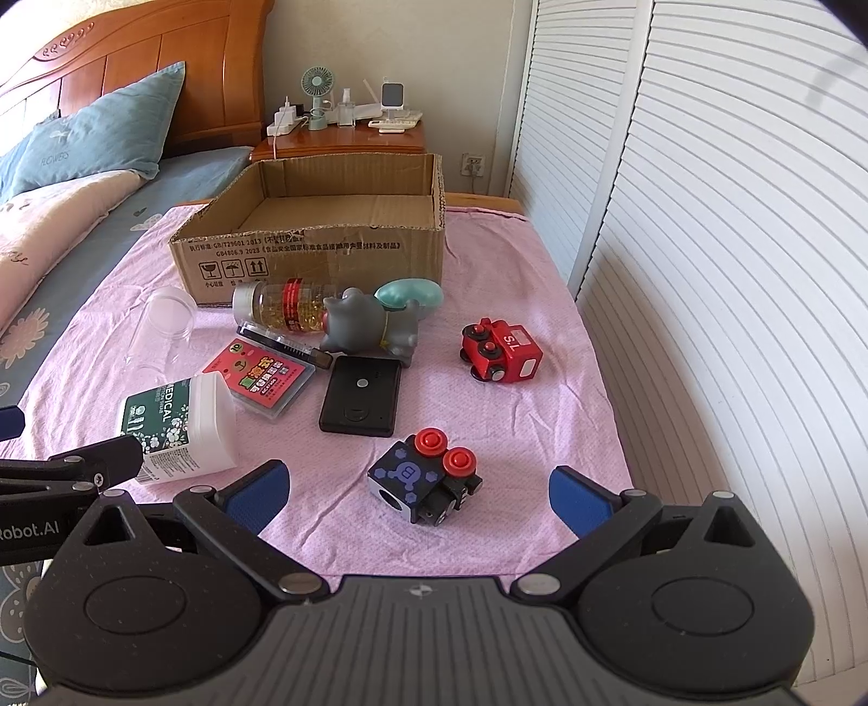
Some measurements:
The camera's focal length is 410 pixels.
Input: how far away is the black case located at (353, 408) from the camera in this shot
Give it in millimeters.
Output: Looks like 272 mm.
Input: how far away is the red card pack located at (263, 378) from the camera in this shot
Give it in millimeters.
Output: Looks like 285 mm.
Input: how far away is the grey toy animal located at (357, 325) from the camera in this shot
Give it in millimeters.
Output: Looks like 283 mm.
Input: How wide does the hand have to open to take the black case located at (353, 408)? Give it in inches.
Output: About 2.0 in, judging by the image.
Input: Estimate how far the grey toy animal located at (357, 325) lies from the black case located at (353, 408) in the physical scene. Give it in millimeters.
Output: I get 59 mm.
